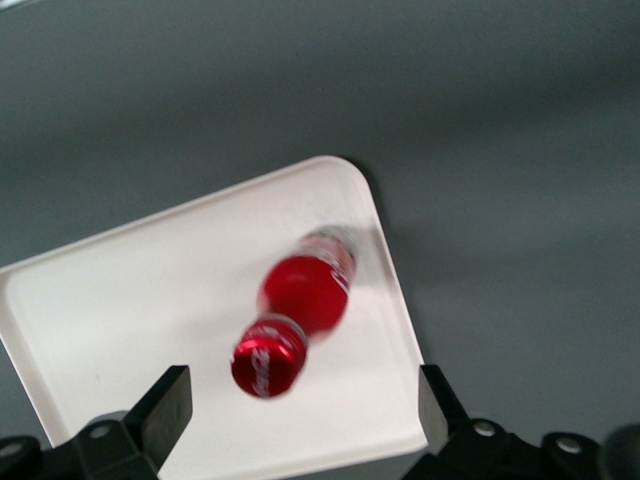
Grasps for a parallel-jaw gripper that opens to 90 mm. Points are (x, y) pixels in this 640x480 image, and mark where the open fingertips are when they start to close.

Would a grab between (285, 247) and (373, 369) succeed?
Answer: No

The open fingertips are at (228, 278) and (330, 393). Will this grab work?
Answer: Yes

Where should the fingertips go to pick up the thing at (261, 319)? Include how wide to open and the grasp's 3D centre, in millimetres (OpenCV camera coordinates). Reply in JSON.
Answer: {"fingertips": [[232, 314], [326, 361]], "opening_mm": 55, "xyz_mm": [-23, 50, 200]}

